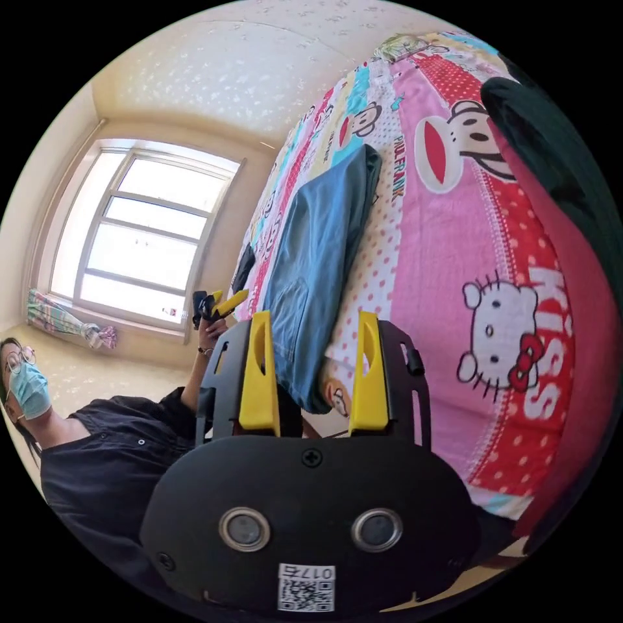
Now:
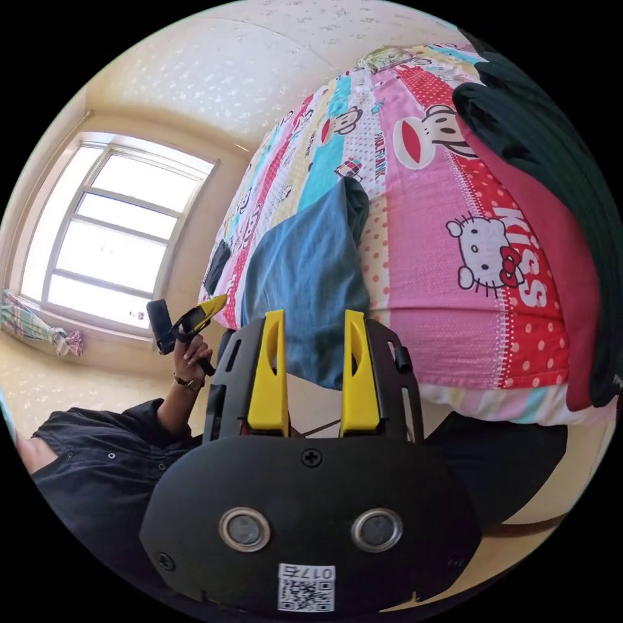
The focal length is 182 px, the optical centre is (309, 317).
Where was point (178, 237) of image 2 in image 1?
[207, 237]
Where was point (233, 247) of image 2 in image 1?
[258, 254]
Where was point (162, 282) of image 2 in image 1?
[194, 281]
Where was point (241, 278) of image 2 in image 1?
[261, 290]
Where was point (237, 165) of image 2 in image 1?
[263, 163]
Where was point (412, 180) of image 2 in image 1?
[433, 210]
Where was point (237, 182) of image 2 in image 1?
[265, 180]
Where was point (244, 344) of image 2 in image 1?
moved
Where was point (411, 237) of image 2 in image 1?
[419, 296]
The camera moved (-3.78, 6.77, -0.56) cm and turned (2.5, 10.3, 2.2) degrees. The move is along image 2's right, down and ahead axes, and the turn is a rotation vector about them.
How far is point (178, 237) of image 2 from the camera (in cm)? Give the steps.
In image 1: (207, 237)
Lens distortion: too large to triangulate
Estimated depth ≈ 115.4 cm
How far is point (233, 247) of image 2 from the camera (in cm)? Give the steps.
In image 1: (258, 254)
Lens distortion: too large to triangulate
Estimated depth ≈ 68.0 cm
